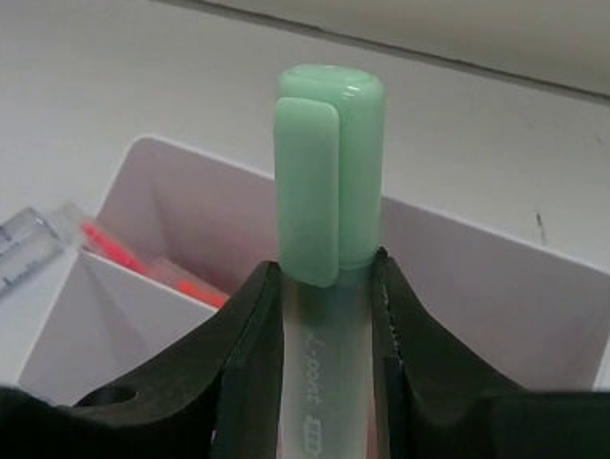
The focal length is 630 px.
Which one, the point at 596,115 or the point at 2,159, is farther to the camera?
the point at 2,159

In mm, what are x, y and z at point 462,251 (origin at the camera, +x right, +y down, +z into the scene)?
(55, 8, 219)

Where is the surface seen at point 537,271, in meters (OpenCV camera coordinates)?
(0.078, 0.014, 0.207)

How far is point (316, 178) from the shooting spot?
0.12m

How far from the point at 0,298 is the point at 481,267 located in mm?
293

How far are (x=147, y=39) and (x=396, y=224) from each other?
380 mm

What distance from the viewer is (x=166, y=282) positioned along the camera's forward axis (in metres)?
0.25

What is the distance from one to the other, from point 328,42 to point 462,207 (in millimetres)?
196

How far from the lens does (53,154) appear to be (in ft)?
1.50

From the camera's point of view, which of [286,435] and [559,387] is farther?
[559,387]

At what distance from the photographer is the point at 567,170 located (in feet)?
1.29

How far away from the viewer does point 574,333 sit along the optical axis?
0.21 metres

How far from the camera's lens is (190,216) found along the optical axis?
0.904ft

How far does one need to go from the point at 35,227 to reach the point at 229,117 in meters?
0.15

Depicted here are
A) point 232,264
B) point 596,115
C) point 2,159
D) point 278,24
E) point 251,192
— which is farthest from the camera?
point 278,24

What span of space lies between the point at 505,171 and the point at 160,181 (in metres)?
0.23

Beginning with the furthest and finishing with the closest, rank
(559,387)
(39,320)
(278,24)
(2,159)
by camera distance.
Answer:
(278,24)
(2,159)
(39,320)
(559,387)

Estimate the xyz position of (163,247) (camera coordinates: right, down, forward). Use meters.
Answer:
(-0.065, 0.008, 0.297)

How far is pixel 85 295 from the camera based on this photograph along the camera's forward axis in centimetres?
26.3

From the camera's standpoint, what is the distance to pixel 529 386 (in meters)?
0.24

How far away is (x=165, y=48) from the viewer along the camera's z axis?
0.52 meters

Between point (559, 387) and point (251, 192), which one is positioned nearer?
point (559, 387)

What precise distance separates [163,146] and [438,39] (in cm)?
29.8
